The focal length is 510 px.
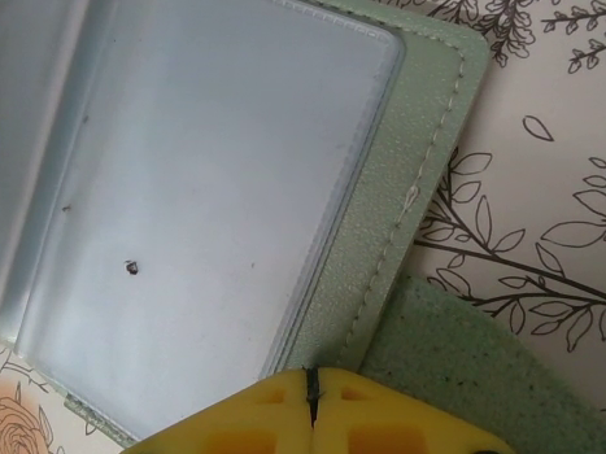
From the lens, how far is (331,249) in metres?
0.090

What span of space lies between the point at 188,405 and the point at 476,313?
60 millimetres

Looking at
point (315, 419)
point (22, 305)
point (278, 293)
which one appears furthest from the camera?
point (22, 305)

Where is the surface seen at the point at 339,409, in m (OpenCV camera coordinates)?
(0.005, 0.027, 0.076)

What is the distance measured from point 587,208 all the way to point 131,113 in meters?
0.087

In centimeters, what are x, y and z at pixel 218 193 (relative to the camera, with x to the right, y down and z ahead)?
(-1.6, -0.6, 9.7)

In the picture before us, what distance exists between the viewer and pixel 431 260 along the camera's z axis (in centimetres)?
9.0

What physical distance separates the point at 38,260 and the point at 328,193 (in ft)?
0.243

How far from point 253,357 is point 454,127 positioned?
5.5 centimetres

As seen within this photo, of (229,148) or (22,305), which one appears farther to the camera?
(22,305)

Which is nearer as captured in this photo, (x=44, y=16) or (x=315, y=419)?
(x=315, y=419)

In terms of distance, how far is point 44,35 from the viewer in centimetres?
11.1

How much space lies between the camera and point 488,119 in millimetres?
84

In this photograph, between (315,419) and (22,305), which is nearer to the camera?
(315,419)

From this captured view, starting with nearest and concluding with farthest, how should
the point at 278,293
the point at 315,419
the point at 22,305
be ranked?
1. the point at 315,419
2. the point at 278,293
3. the point at 22,305

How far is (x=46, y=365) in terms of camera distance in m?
0.122

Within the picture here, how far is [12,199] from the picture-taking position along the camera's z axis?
0.118 m

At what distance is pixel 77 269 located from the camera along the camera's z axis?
114 mm

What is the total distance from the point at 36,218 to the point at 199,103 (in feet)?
0.165

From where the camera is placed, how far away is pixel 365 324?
90 millimetres

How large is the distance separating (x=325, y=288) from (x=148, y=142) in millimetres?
47

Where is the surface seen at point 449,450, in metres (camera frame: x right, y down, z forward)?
(0.019, 0.028, 0.065)

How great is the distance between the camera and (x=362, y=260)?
89mm
